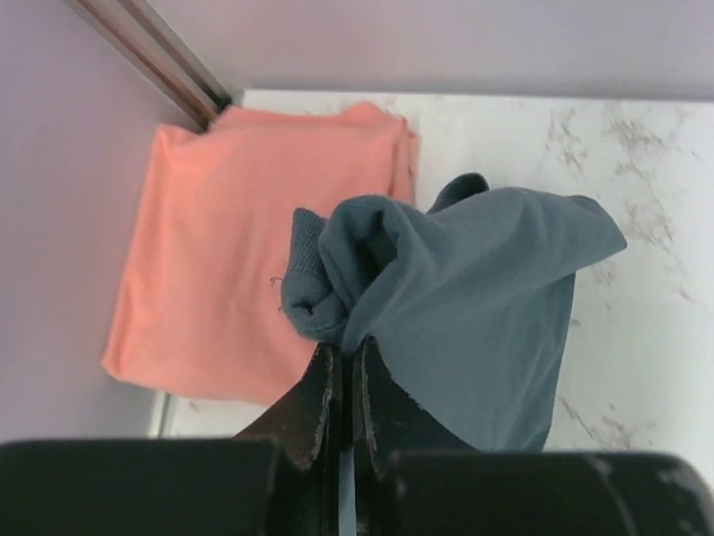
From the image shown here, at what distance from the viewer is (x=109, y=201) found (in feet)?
1.295

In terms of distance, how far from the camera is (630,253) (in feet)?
1.172

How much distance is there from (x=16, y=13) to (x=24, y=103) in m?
0.050

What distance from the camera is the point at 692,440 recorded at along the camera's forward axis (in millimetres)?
325

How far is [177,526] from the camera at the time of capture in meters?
0.030

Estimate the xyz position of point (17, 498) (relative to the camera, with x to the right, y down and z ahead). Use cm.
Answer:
(-2.1, 1.4, 3.1)

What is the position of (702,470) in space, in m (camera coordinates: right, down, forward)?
(0.222, 0.130, 0.320)

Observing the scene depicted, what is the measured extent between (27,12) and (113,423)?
0.997 feet

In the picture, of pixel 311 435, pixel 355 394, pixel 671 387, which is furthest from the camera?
pixel 671 387

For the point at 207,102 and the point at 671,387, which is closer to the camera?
the point at 671,387

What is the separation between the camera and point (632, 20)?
0.313 meters

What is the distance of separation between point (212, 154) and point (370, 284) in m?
0.320

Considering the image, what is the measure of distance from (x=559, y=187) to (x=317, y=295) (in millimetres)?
291

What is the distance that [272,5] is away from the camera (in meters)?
0.351

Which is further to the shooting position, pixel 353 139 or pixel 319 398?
pixel 353 139

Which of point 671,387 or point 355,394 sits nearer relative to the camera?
point 355,394

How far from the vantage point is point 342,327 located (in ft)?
0.461

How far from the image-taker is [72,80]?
347mm

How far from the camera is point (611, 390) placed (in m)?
0.342

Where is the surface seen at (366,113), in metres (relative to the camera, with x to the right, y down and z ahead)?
(0.007, -0.121, 0.404)

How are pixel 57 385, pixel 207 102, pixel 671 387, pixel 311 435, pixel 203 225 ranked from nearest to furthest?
1. pixel 311 435
2. pixel 671 387
3. pixel 57 385
4. pixel 203 225
5. pixel 207 102

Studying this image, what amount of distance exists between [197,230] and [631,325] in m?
0.332

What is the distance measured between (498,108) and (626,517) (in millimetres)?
407
